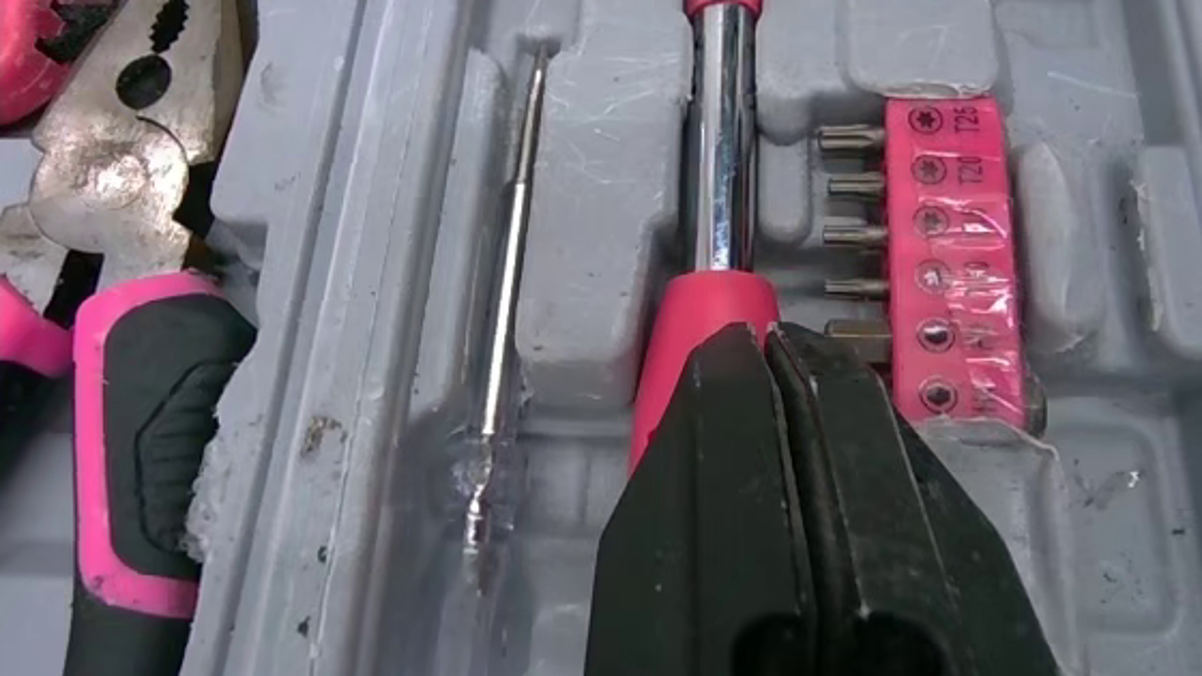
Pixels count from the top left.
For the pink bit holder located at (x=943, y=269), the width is 0.017 meters.
